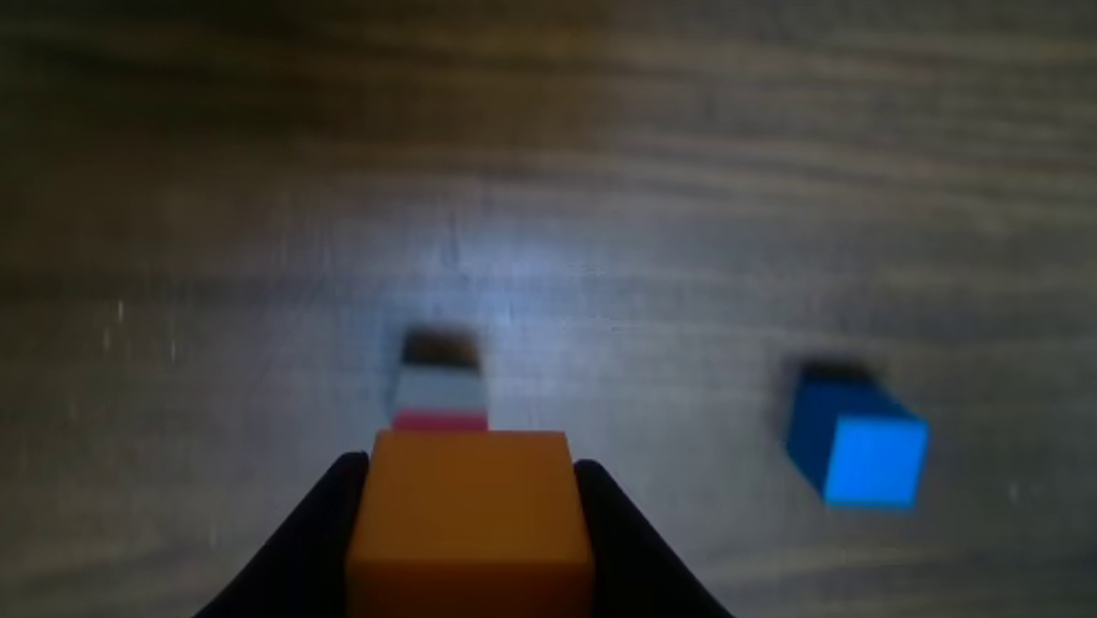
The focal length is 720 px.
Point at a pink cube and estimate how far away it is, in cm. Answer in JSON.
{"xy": [440, 387], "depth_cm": 21.1}
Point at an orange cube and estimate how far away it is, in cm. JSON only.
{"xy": [466, 517], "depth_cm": 7.6}
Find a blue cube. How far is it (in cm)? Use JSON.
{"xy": [857, 446], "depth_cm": 19.8}
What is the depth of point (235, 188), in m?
0.21
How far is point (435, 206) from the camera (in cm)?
20.8
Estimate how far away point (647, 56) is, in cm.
20.0
